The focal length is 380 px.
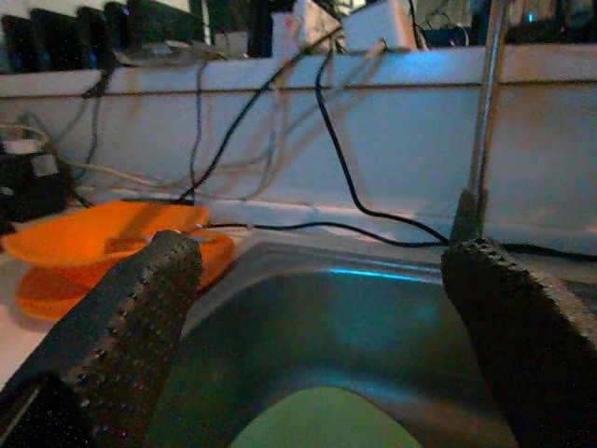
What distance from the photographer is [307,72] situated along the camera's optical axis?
1.496ft

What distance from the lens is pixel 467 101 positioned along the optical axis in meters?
0.410

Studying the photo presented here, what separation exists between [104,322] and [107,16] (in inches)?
29.07

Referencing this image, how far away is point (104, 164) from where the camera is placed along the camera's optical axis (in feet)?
2.156

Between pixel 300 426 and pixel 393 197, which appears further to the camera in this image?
pixel 393 197

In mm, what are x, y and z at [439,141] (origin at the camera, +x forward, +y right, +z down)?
(436, 164, -91)

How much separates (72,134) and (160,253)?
71.4 centimetres

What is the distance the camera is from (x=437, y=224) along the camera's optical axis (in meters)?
0.471

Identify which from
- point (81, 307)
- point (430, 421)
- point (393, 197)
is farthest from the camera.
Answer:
point (393, 197)

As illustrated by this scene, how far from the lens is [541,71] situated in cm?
37.3

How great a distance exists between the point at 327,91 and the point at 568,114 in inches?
10.20

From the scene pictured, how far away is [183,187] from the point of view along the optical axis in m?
0.596

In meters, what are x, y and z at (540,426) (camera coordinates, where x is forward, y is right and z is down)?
(0.068, 0.044, 0.038)

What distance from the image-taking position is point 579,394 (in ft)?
0.198

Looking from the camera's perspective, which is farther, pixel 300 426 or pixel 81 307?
pixel 300 426

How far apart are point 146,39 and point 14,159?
0.293m

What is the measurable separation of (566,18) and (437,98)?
0.144 meters

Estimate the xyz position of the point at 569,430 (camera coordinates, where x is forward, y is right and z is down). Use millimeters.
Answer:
(62, 45, 35)

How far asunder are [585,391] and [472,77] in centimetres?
40.2

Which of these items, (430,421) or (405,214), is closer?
(430,421)

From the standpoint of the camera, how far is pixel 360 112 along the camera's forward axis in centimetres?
45.5

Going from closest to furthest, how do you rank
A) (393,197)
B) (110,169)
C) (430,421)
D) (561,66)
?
(561,66) < (430,421) < (393,197) < (110,169)

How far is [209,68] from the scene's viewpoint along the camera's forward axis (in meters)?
0.507
